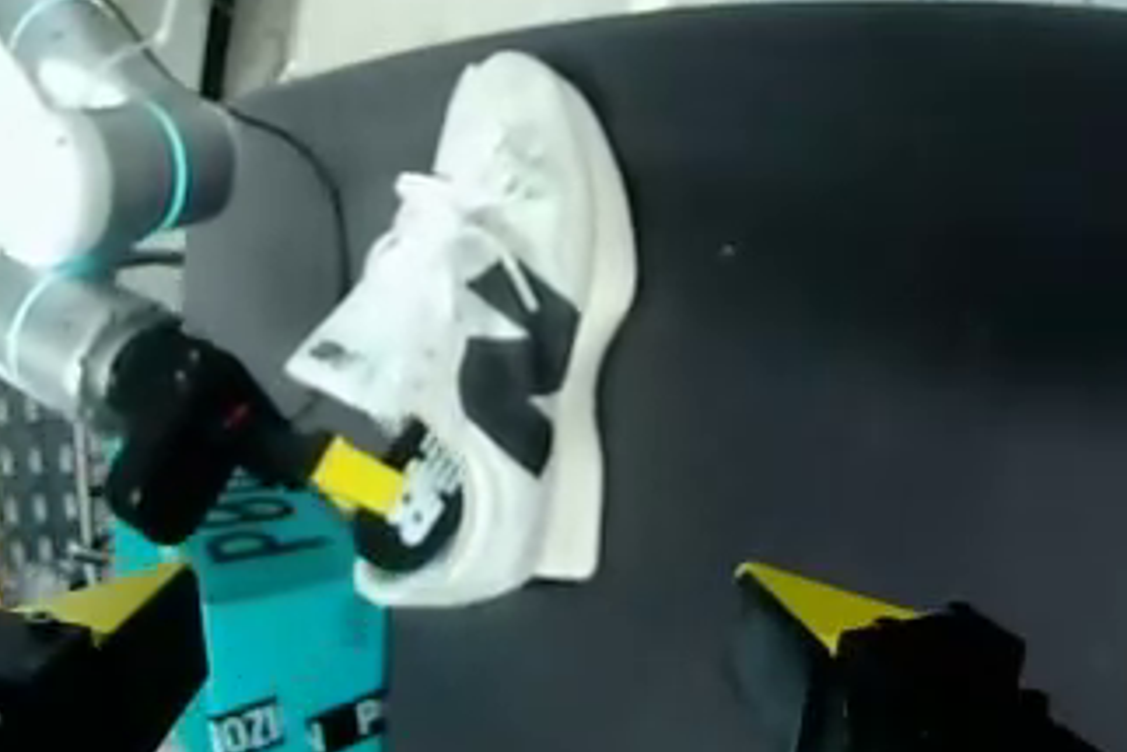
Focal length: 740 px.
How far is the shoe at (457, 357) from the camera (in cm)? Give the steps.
Physical span ≈ 28.2 cm
Edge pixels: (423, 603), (500, 52)
Span in pixels = √((500 - 423)² + (603 - 52)²) = 556 px
Depth = focal length × physical span / span in pixels = 740 × 28.2 / 556 = 37.5 cm
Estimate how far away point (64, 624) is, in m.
0.07
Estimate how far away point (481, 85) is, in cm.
37.5
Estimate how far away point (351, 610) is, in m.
0.55
